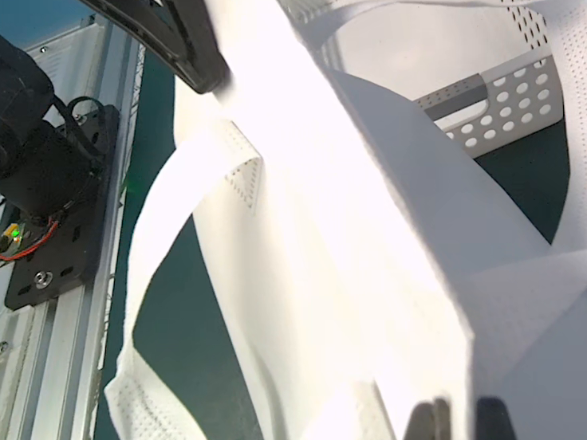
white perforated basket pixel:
497,98
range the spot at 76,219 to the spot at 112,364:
5.7 inches.
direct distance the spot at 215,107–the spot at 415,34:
12.9 inches.
